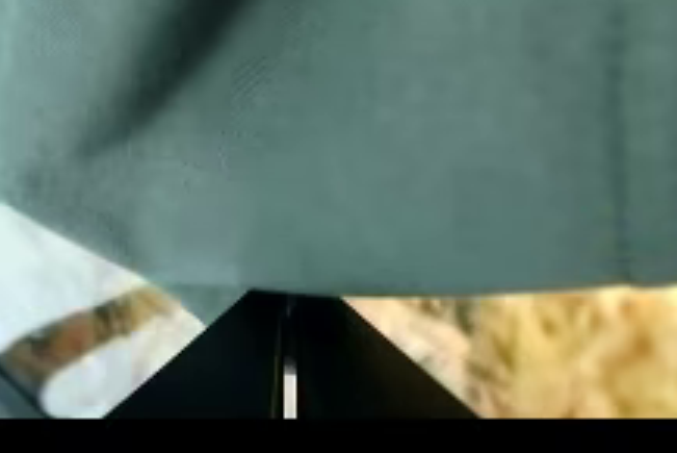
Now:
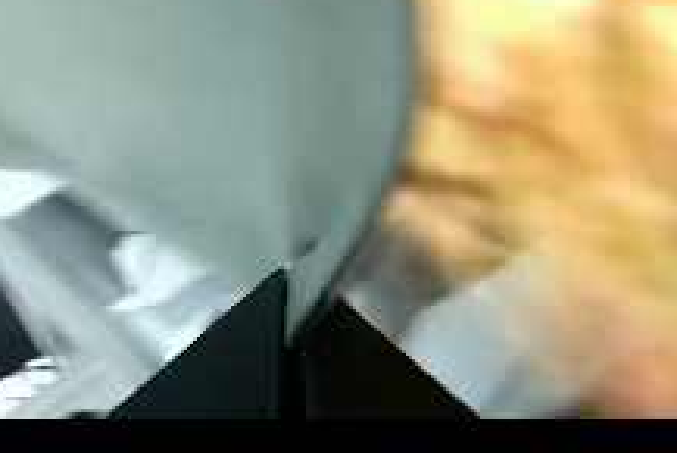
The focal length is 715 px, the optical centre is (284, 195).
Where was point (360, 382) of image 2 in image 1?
on the gripper
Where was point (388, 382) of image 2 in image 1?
on the gripper
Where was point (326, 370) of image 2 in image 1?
on the gripper
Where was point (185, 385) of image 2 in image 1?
on the gripper
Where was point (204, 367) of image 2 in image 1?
on the gripper
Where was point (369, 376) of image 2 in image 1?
on the gripper
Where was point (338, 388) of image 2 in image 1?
on the gripper
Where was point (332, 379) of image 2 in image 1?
on the gripper
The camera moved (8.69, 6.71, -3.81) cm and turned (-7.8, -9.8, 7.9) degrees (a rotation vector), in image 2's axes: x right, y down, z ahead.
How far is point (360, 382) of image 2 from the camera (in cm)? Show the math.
Same point in image 1: it moves with the camera, so can't triangulate
Depth by eye ≈ 13.5 cm
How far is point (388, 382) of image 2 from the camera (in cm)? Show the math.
Same point in image 1: it moves with the camera, so can't triangulate
Depth by eye ≈ 13.6 cm
